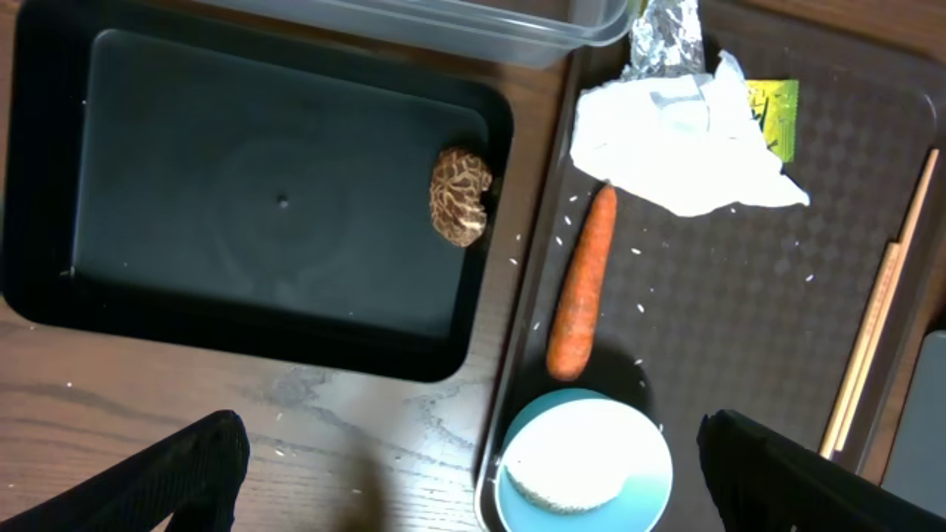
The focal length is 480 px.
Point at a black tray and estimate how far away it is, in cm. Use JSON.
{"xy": [89, 281], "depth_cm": 30.9}
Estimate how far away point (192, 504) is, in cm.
8.0
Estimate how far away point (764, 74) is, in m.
0.331
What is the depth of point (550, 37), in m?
0.238
